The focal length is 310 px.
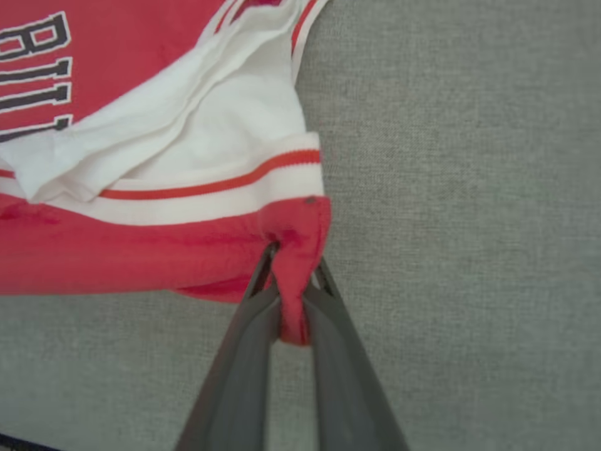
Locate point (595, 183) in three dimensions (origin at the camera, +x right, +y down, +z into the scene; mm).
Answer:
(129, -18, 140)

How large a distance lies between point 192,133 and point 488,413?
0.179 metres

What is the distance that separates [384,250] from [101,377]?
15.1 centimetres

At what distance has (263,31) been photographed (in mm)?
139

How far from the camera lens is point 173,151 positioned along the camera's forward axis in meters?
0.141

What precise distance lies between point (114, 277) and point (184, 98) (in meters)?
0.088

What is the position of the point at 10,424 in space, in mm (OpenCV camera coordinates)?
(-160, 111, 153)

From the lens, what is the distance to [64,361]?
14.6 cm

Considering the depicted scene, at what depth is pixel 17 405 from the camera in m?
0.151

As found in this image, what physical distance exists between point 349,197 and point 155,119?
96 millimetres

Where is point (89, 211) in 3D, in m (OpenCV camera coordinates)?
(-0.103, -0.007, 0.142)

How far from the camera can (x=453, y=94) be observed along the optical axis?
0.477 feet

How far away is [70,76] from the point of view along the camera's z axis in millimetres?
152

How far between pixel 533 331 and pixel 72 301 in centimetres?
21.3

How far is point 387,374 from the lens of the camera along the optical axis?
137 millimetres

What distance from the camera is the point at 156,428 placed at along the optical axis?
14.5 cm

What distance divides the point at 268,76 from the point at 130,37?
0.080 meters

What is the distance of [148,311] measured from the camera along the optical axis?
0.143 m
